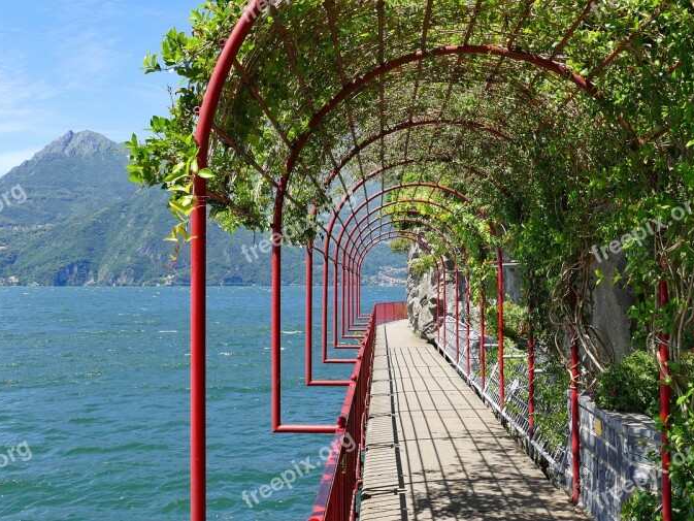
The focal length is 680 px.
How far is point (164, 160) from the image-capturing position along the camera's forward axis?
3.18 metres

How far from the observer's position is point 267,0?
3082 mm

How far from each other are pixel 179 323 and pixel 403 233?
179 ft

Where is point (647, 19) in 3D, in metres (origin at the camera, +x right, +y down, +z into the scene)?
(1.60, -1.29, 3.69)

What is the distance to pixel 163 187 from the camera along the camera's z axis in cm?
291

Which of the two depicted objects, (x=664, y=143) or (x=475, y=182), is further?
(x=475, y=182)

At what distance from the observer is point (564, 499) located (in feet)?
19.6

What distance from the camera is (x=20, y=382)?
32.5 m

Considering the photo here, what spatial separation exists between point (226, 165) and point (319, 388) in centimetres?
2383

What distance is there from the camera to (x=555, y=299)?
232 inches

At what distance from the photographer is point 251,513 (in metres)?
14.2

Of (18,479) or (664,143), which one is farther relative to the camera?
(18,479)

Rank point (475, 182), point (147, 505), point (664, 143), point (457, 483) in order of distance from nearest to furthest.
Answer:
1. point (664, 143)
2. point (457, 483)
3. point (475, 182)
4. point (147, 505)

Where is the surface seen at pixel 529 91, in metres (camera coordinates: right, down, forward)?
(1.53, -1.42, 5.75)

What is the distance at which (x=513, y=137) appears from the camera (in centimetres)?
688

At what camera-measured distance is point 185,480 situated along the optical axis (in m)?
17.0

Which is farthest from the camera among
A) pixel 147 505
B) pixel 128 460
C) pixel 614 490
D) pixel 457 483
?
pixel 128 460

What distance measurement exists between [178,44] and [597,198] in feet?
10.8

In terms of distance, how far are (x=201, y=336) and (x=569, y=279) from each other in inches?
157

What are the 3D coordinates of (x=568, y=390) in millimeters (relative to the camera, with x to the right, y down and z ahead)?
(2014, 1182, 6257)

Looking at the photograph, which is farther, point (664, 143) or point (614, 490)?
point (614, 490)

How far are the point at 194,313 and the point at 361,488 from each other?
4336 millimetres

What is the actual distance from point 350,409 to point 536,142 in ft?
9.55
